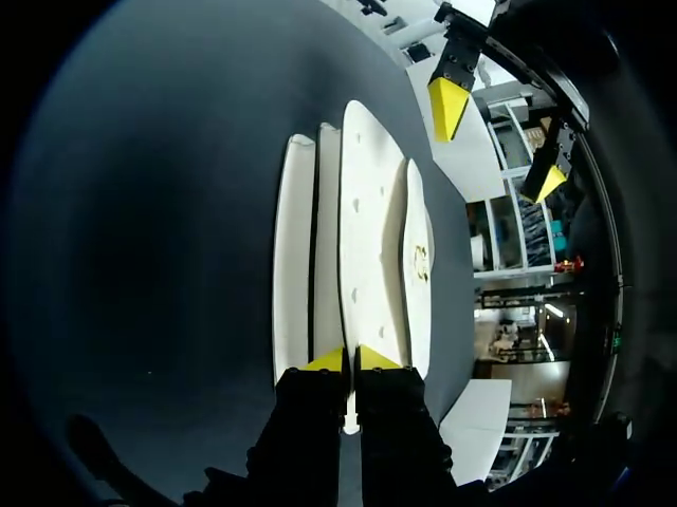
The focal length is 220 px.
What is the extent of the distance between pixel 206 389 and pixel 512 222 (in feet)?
9.124

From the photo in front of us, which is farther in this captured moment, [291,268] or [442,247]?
[442,247]

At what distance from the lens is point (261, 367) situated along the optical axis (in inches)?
4.69

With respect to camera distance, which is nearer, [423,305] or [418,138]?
[423,305]

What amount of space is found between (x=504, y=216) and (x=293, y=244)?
2.736m

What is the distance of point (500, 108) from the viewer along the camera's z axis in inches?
83.23

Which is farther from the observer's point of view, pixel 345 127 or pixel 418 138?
pixel 418 138

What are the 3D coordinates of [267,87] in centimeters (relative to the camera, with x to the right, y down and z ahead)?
(-6.9, -14.5, 13.4)

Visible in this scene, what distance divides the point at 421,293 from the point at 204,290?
0.151 m

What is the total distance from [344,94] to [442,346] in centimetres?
42.0

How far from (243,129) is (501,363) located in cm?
439.3

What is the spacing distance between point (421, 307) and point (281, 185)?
13.8cm

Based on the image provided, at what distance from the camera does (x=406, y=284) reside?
0.472ft

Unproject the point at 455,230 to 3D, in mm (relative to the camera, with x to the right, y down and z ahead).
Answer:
(249, -74, 486)

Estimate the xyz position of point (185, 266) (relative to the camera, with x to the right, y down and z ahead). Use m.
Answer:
(-0.085, 0.002, 0.093)

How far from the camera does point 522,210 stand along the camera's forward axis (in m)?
1.932

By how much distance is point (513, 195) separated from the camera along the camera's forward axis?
2.015 metres

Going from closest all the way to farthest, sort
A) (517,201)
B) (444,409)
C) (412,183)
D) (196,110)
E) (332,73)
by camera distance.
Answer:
(196,110)
(412,183)
(332,73)
(444,409)
(517,201)

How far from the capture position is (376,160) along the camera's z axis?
138 millimetres

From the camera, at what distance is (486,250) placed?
7.241ft

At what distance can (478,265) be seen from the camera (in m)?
2.104

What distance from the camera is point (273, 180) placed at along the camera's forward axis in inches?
5.50

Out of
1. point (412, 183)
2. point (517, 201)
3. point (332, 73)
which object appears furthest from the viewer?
point (517, 201)
